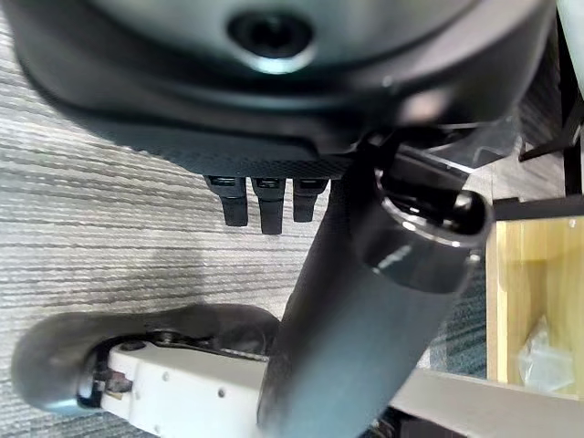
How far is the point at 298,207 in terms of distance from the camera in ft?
0.557

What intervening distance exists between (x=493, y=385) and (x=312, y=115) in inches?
5.37

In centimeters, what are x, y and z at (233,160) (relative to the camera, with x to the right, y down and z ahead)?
(-1.9, -1.8, 7.3)

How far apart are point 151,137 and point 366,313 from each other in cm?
6.2

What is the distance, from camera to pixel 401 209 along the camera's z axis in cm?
5.9

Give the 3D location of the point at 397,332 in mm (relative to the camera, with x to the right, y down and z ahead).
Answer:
(22, 25, 66)

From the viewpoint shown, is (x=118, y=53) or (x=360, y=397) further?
(x=360, y=397)

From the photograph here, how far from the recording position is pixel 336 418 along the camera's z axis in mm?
89

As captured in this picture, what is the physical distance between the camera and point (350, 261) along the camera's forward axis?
64 millimetres

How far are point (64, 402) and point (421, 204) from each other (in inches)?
8.97

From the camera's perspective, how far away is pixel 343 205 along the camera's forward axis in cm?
6.8

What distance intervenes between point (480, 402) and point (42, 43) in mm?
160

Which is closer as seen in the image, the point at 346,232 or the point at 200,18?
the point at 200,18

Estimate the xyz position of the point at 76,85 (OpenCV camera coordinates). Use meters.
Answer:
(-0.039, -0.025, 0.047)

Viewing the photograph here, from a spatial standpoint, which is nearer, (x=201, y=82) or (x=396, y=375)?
(x=201, y=82)

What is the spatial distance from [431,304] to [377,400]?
0.041 meters

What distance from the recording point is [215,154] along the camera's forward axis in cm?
6.9

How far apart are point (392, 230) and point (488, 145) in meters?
0.028

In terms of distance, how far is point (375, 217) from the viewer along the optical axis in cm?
5.9

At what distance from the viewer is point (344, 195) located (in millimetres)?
69

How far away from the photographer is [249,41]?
44 millimetres
